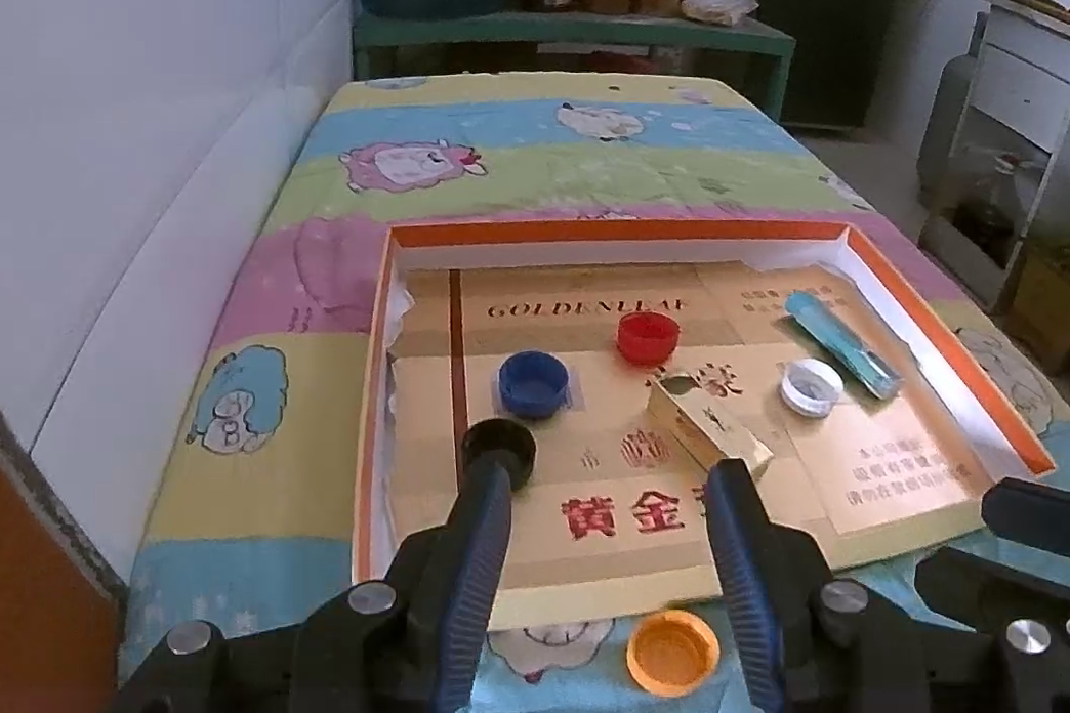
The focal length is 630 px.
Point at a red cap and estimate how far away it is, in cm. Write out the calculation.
Location: (649, 337)
Endpoints: (615, 340), (678, 340)
Size in the image = 678 − 615 = 63 px
Actual size ≈ 3.1 cm
Distance from the camera = focal length × actual size / size in the image = 630 × 3.1 / 63 = 31.0 cm
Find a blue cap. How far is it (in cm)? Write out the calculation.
Location: (532, 384)
Endpoints: (495, 386), (571, 386)
Size in the image = 571 − 495 = 76 px
Actual size ≈ 3.3 cm
Distance from the camera = focal length × actual size / size in the image = 630 × 3.3 / 76 = 27.4 cm
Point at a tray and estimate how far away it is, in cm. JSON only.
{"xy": [894, 469], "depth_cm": 27.2}
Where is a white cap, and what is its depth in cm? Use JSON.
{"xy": [813, 387], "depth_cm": 30.1}
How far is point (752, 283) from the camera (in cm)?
38.6
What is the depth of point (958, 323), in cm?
38.3
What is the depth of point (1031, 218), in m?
1.212
